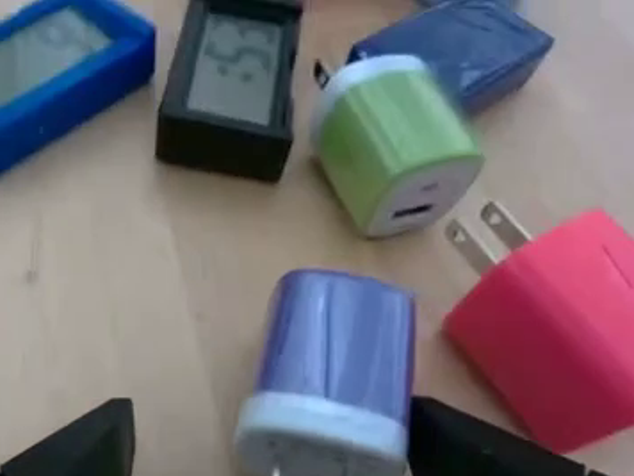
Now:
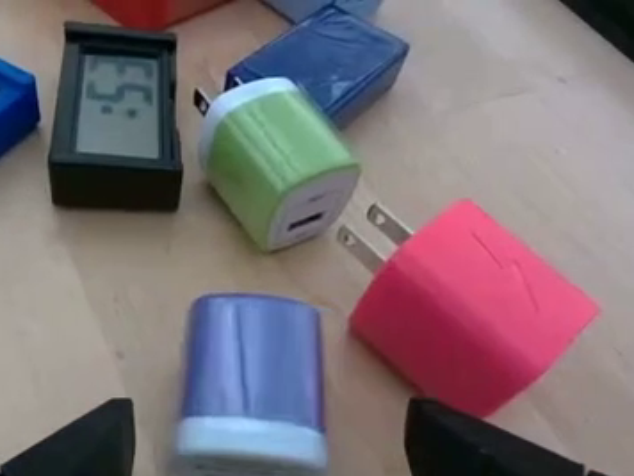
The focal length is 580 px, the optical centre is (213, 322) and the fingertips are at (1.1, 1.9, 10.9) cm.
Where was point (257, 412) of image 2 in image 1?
[337, 395]
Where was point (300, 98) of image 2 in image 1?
[427, 81]
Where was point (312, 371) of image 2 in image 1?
[401, 360]
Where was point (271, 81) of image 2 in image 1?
[399, 59]
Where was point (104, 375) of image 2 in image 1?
[181, 335]
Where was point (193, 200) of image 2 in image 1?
[297, 173]
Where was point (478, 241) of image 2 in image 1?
[607, 256]
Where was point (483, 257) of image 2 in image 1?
[611, 274]
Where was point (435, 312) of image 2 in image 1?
[545, 325]
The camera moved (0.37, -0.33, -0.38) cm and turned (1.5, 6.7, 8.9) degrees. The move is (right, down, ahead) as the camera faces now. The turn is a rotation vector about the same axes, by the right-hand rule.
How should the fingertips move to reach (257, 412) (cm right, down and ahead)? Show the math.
In image 1: (337, 395)
Lens distortion: small
Without the rotation = (337, 395) rotated by (-1.5, -6.7, -8.9) degrees = (279, 394)
Disparity in x = 279 - 257 = 22 px
Pixels from centre = 279 - 213 = 66 px
Depth = (focal length × move right - pixels from centre × move ahead) / disparity = (580 × 0.37 - 66 × (-0.38)) / 22 = (214.6 - (-25.08)) / 22 = 239.68 / 22 = 10.9 cm
Right of the camera = (x - centre x) × depth / focal length = (257 - 213) × 10.9 / 580 = 0.8 cm
Down from the camera = (y - centre y) × depth / focal length = (412 - 322) × 10.9 / 580 = 1.7 cm
Offset = (right, down, depth) - fingertips = (0.8, 1.7, 10.9) - (1.1, 1.9, 10.9) = (-0.3, -0.2, 0.0) cm
Between the fingers? yes
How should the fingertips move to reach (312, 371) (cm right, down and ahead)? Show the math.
In image 1: (401, 360)
Lens distortion: small
Without the rotation = (401, 360) rotated by (-1.5, -6.7, -8.9) degrees = (334, 350)
Disparity in x = 334 - 312 = 22 px
Pixels from centre = 334 - 213 = 121 px
Depth = (focal length × move right - pixels from centre × move ahead) / disparity = (580 × 0.37 - 121 × (-0.38)) / 22 = (214.6 - (-45.98)) / 22 = 260.58 / 22 = 11.8 cm
Right of the camera = (x - centre x) × depth / focal length = (312 - 213) × 11.8 / 580 = 2.0 cm
Down from the camera = (y - centre y) × depth / focal length = (371 - 322) × 11.8 / 580 = 1.0 cm
Offset = (right, down, depth) - fingertips = (2.0, 1.0, 11.8) - (1.1, 1.9, 10.9) = (0.9, -0.9, 0.9) cm
Between the fingers? maybe
